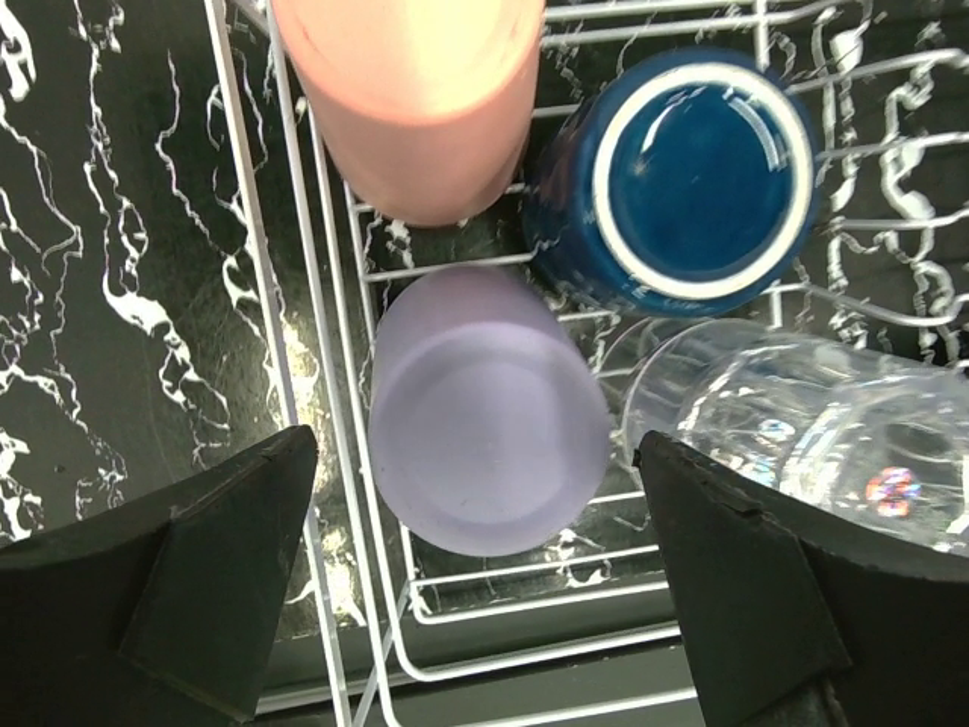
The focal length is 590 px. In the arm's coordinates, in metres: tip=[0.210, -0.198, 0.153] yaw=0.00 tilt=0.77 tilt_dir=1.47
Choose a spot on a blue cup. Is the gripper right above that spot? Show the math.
Blue cup: pixel (671, 196)
Spot straight below the gripper: (479, 445)
Gap right in the picture ≈ 0.062 m
Gap up in the picture ≈ 0.071 m
Picture right, in the arm's axes = (cos(yaw), sin(yaw)) = (cos(0.00), sin(0.00)) = (1.000, 0.000)
Picture up, in the arm's axes = (-sin(yaw), cos(yaw)) = (0.000, 1.000)
Move = gap right * picture right + gap up * picture up = 0.062 * (1.000, 0.000) + 0.071 * (0.000, 1.000) = (0.062, 0.071) m
New position = tip + move = (0.210, -0.198) + (0.062, 0.071) = (0.272, -0.127) m
Distance to move = sqrt(0.062^2 + 0.071^2) = 0.094 m
Lined up (within 0.02 m)? 0.094 >= 0.02, so no
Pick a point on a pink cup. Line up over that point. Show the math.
Pink cup: pixel (418, 87)
Spot straight below the gripper: (479, 445)
Gap right in the picture ≈ -0.016 m
Gap up in the picture ≈ 0.083 m
Picture right, in the arm's axes = (cos(yaw), sin(yaw)) = (cos(0.00), sin(0.00)) = (1.000, 0.000)
Picture up, in the arm's axes = (-sin(yaw), cos(yaw)) = (0.000, 1.000)
Move = gap right * picture right + gap up * picture up = -0.016 * (1.000, 0.000) + 0.083 * (0.000, 1.000) = (-0.016, 0.083) m
New position = tip + move = (0.210, -0.198) + (-0.016, 0.083) = (0.194, -0.115) m
Distance to move = sqrt((-0.016)^2 + 0.083^2) = 0.085 m
Already lined up (within 0.02 m)? 0.085 >= 0.02, so no
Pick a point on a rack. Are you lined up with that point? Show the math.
Rack: pixel (398, 586)
Spot straight below the gripper: (479, 445)
Gap right in the picture ≈ -0.026 m
Gap up in the picture ≈ -0.107 m
Picture right, in the arm's axes = (cos(yaw), sin(yaw)) = (cos(0.00), sin(0.00)) = (1.000, 0.000)
Picture up, in the arm's axes = (-sin(yaw), cos(yaw)) = (0.000, 1.000)
Move = gap right * picture right + gap up * picture up = -0.026 * (1.000, 0.000) + (-0.107) * (0.000, 1.000) = (-0.026, -0.107) m
New position = tip + move = (0.210, -0.198) + (-0.026, -0.107) = (0.184, -0.305) m
Distance to move = sqrt((-0.026)^2 + (-0.107)^2) = 0.110 m
Lined up (within 0.02 m)? 0.110 >= 0.02, so no
